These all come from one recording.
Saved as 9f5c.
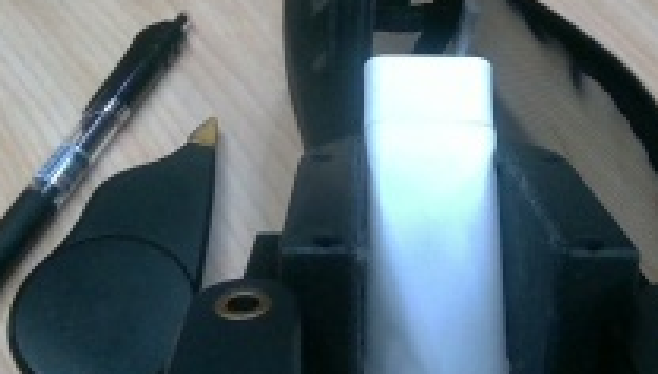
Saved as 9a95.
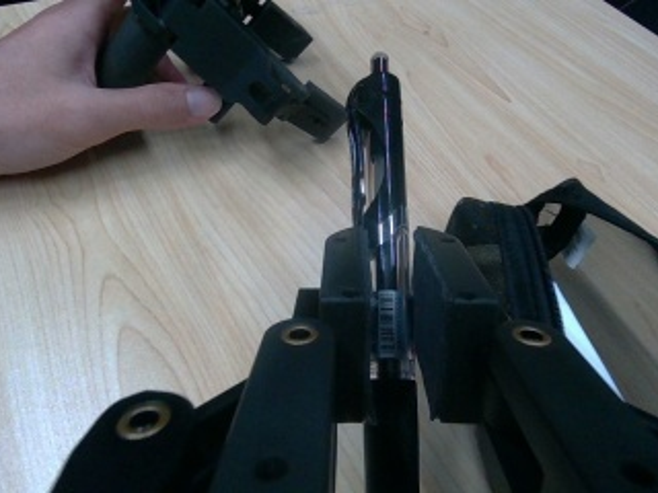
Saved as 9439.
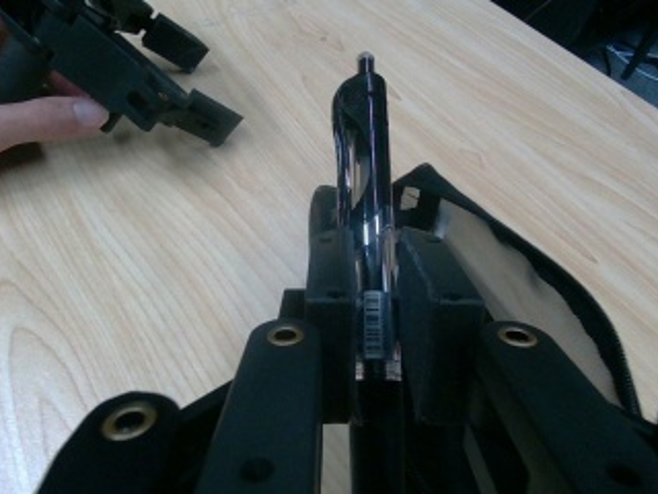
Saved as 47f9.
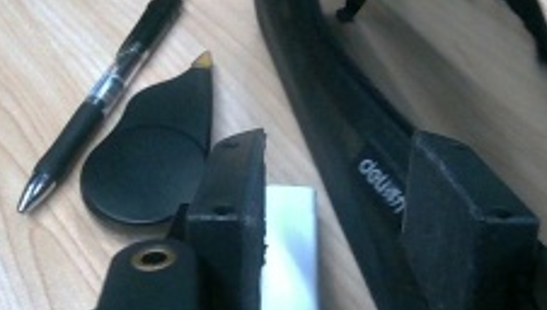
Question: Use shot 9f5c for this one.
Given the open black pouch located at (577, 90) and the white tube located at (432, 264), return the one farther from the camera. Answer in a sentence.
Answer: The open black pouch sits farther back.

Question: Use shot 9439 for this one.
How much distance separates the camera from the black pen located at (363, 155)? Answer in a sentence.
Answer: It's 120 mm away.

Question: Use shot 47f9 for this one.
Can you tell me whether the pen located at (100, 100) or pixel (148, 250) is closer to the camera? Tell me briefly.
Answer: Closer: pixel (148, 250)

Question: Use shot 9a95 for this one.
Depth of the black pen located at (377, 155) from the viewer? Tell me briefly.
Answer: Estimated at 122 mm.

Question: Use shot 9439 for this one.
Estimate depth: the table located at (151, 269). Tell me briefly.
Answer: About 231 mm.

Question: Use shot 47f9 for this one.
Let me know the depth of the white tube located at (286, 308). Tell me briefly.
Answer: 166 mm, roughly.

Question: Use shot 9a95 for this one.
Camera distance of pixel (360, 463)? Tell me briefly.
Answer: Maybe 173 mm.

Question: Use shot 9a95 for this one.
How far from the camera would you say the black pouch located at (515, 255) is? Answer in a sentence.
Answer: It's about 149 mm away.

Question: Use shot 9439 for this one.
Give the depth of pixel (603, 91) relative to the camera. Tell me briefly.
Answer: Close to 377 mm.

